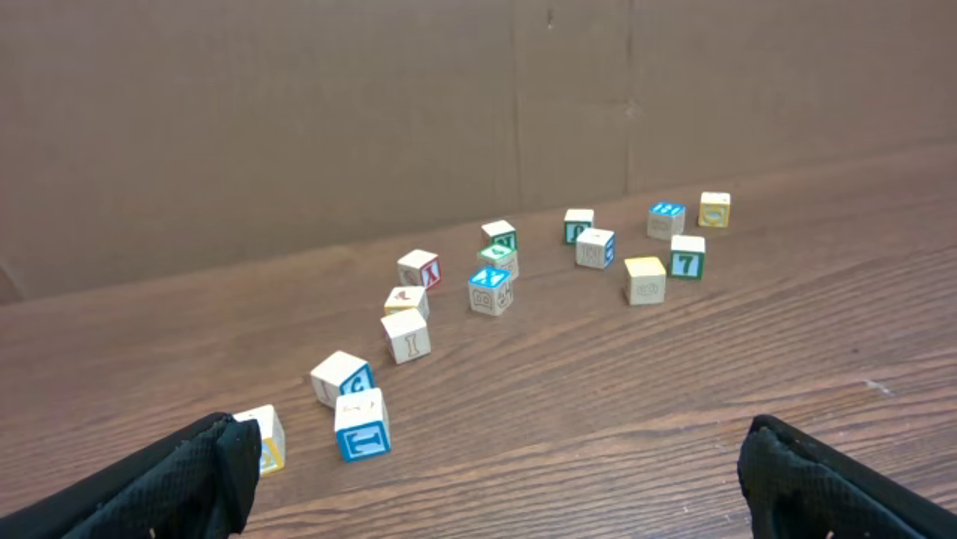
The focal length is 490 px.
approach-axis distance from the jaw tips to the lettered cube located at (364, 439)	15.6cm
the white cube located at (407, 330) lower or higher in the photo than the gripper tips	Higher
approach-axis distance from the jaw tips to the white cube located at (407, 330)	25.3cm
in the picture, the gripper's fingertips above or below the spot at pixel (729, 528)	Above
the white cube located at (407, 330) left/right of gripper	Left
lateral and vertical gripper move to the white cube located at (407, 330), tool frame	5.7cm left / 13.9cm down
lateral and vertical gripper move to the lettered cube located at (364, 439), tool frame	7.2cm left / 15.7cm down
